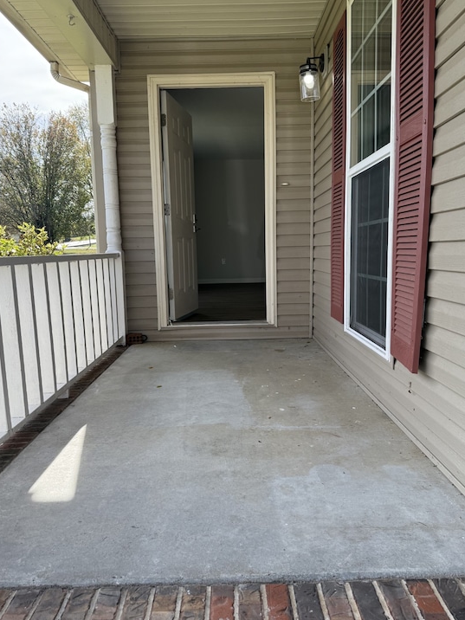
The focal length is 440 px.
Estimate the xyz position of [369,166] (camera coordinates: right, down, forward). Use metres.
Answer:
(0.77, -0.81, 2.47)

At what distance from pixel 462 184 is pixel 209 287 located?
7.12m

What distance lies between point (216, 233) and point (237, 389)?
6.54 metres

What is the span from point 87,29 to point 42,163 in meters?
9.81

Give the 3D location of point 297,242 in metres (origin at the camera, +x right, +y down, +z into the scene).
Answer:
(0.61, -0.62, 4.08)

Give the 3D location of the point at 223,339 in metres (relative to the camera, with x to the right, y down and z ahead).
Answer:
(-0.08, 0.28, 4.13)

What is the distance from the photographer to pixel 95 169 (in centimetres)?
409

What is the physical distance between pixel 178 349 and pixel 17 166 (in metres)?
10.4

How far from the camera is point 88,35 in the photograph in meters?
3.24

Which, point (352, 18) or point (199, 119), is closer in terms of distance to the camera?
point (352, 18)

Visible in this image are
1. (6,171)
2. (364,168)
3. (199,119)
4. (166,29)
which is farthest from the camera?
(6,171)

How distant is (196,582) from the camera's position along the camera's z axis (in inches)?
43.5

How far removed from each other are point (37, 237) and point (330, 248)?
5.73 meters

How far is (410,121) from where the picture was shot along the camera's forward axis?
72.4 inches

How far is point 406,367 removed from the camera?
1.87 m

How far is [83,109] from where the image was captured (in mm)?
12887

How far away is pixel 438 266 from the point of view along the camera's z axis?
64.7 inches

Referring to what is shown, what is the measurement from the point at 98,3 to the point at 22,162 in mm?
9891

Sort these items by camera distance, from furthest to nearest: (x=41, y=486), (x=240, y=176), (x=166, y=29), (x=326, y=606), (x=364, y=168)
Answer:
(x=240, y=176) > (x=166, y=29) > (x=364, y=168) > (x=41, y=486) > (x=326, y=606)

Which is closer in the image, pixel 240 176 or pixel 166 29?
pixel 166 29

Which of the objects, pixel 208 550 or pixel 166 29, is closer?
pixel 208 550

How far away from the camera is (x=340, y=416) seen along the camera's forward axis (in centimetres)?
217

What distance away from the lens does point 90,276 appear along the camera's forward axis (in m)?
3.10
